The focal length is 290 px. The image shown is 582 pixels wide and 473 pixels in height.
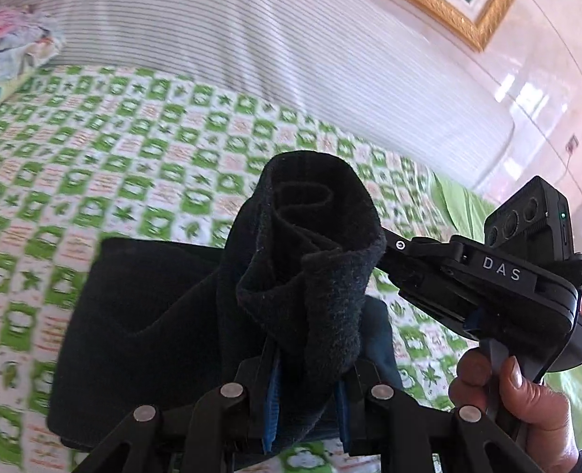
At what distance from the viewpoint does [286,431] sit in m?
0.105

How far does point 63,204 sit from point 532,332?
1.421ft

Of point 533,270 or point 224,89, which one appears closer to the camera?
point 533,270

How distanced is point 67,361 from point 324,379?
0.184m

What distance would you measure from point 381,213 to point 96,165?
43.7 centimetres

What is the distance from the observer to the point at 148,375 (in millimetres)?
160

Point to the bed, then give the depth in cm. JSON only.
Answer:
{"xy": [77, 142], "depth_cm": 32.3}

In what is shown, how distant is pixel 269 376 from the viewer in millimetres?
83

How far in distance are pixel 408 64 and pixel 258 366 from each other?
0.678 meters

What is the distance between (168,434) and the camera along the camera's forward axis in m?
0.061

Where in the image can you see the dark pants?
(308, 274)

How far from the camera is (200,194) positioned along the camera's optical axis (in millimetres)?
357

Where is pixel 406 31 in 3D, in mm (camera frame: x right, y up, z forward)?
(250, 475, 503)

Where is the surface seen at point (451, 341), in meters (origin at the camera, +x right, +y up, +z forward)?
(0.208, -0.133, 0.317)

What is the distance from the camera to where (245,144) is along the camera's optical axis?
0.464 m

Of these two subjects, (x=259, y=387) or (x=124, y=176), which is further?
(x=124, y=176)

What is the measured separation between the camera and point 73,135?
32.7 centimetres

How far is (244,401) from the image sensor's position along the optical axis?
0.072 metres

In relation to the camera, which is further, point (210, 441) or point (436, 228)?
point (436, 228)
